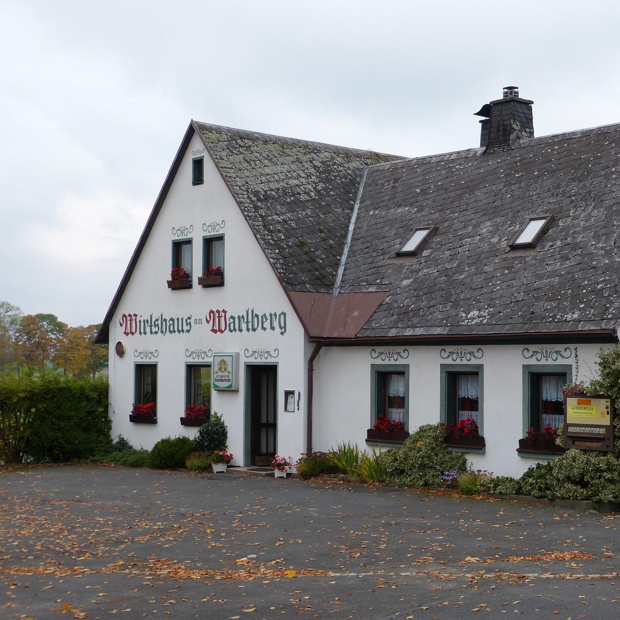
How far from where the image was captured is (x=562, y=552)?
1145 centimetres

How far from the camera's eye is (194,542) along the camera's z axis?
12.6m

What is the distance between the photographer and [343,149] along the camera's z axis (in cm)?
2634

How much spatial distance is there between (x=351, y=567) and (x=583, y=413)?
6293mm

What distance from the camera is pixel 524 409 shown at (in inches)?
672

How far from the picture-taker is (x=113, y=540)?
12.9 metres

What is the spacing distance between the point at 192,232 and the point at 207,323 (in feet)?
7.57

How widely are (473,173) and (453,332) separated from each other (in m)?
5.62

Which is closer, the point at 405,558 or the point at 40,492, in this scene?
the point at 405,558

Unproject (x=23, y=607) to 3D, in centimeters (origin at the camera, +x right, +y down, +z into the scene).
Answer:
(-269, 279, 912)

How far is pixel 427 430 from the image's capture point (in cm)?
1822

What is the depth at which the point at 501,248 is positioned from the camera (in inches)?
754

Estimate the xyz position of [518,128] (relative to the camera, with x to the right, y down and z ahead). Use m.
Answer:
(4.89, -4.25, 22.77)

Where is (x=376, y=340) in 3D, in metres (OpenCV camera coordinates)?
(1.32, 0.60, 19.36)

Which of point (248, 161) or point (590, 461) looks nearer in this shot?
point (590, 461)

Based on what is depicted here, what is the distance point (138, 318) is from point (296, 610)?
17.0m

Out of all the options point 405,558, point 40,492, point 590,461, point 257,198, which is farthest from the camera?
point 257,198

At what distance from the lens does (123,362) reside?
25516 mm

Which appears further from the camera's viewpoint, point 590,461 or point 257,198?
point 257,198

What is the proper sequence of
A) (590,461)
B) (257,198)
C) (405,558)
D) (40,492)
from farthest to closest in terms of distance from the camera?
1. (257,198)
2. (40,492)
3. (590,461)
4. (405,558)

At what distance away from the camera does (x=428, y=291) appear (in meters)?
19.4

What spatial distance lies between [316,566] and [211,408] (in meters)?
11.9

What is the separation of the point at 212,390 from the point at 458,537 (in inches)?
426
